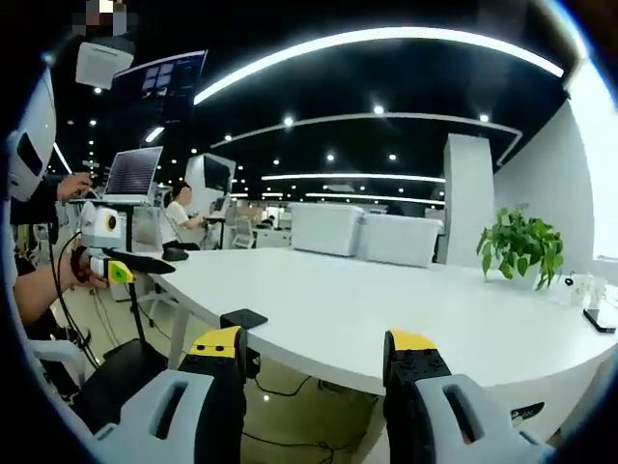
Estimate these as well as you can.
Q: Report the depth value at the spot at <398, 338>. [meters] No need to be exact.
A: Around 0.09 meters.
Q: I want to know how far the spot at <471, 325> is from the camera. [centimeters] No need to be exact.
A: 25 centimeters.
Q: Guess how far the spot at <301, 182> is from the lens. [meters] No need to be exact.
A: The depth is 4.85 meters.
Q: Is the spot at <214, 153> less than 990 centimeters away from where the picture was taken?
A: Yes.
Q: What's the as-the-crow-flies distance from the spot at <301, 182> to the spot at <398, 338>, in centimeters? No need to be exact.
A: Straight line: 495 centimeters.
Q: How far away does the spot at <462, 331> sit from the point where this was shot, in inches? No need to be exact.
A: 9 inches, roughly.
